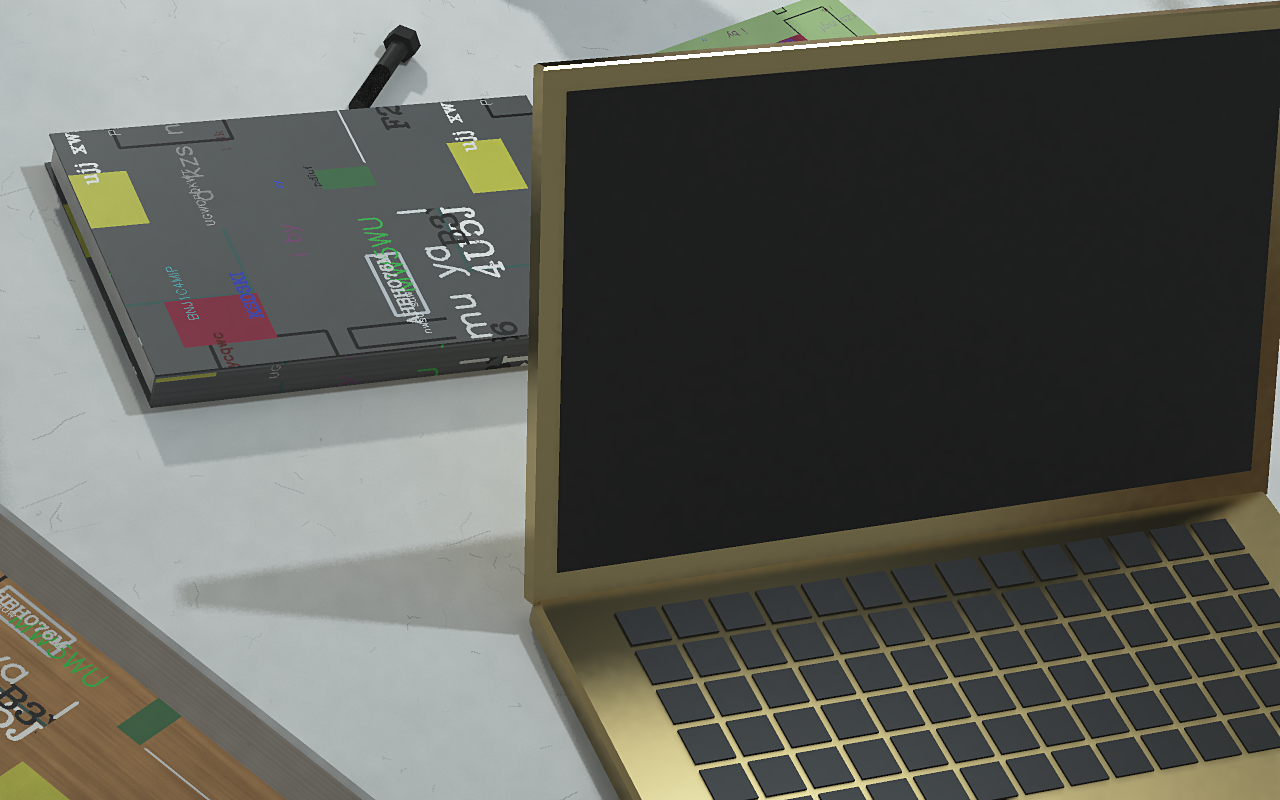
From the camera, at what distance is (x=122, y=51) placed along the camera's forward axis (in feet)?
5.148

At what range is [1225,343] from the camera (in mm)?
1480

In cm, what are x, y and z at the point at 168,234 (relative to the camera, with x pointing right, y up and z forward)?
(-18.0, 6.3, 146.9)

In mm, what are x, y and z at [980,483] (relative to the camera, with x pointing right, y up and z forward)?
(128, -31, 1447)

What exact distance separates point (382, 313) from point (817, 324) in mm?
176

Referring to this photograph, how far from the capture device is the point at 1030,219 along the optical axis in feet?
4.668

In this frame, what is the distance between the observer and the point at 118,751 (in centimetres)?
212.7

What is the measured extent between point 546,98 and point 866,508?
0.214 meters

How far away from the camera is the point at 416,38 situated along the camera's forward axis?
1.603m

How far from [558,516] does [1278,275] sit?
12.23 inches

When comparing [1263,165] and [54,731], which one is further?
[54,731]

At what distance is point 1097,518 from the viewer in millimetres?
1476

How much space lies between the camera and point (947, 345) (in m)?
1.422

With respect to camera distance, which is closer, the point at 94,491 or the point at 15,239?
the point at 94,491

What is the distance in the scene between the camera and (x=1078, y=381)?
1454 millimetres

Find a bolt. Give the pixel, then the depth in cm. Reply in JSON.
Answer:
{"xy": [394, 54], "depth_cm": 159.2}

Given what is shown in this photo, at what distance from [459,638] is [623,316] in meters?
0.129

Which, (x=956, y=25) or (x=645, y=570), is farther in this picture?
(x=956, y=25)
